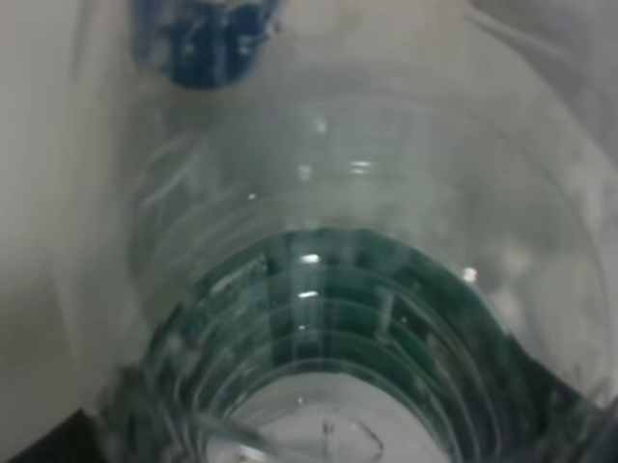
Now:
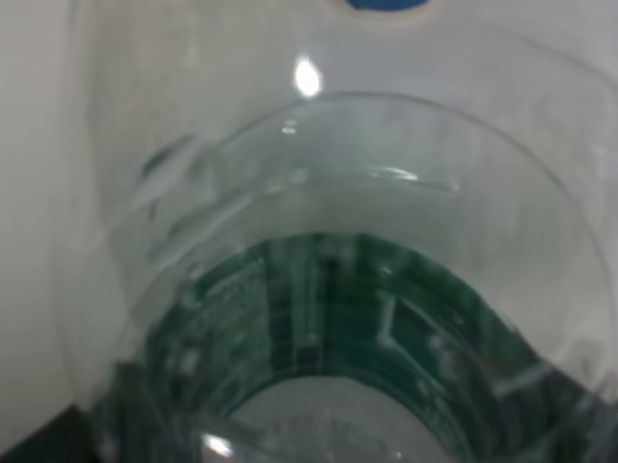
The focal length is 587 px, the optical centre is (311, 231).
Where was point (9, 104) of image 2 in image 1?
out of view
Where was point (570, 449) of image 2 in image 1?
on the gripper
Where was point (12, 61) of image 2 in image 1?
out of view
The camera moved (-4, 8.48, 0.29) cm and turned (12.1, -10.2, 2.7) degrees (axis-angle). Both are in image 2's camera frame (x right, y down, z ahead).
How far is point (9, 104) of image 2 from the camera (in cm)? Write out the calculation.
Match in image 1: out of view, so can't triangulate
Depth: about 20.4 cm
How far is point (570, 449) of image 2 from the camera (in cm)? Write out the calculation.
Match in image 1: it moves with the camera, so can't triangulate
Depth: about 9.6 cm
